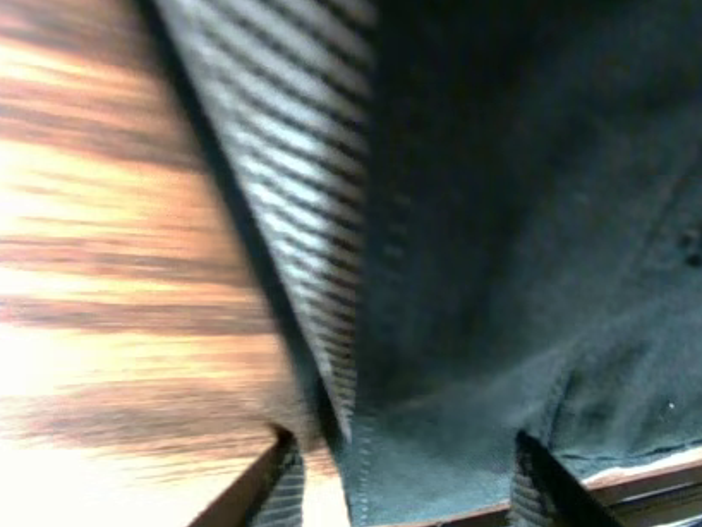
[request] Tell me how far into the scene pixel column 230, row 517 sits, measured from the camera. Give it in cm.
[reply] I'd estimate 6.8 cm.
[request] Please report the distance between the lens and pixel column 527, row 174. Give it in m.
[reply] Somewhere near 0.061 m.
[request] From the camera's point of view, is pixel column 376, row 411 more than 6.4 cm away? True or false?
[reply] True
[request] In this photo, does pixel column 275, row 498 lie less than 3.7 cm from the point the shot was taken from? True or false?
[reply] False
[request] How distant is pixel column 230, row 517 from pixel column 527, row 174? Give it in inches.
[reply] About 2.1 in.
